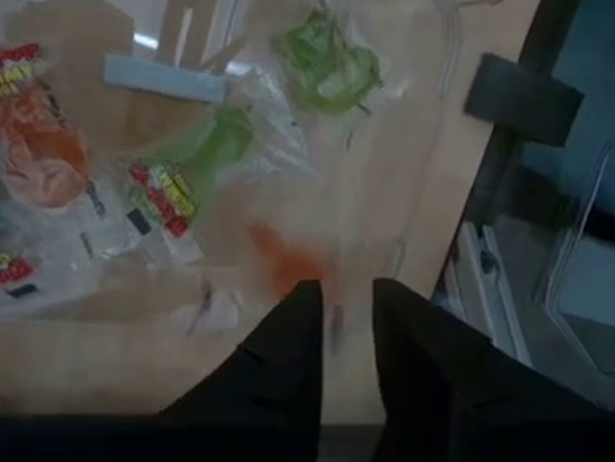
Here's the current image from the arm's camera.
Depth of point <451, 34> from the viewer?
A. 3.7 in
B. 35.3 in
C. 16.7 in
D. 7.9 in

D

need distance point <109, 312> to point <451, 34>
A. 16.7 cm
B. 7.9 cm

A

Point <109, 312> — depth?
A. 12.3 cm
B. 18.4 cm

B

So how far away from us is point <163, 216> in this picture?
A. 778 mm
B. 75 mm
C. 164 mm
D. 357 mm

C

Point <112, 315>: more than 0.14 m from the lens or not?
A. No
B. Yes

B

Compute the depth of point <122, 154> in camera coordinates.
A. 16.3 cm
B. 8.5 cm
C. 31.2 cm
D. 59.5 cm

A

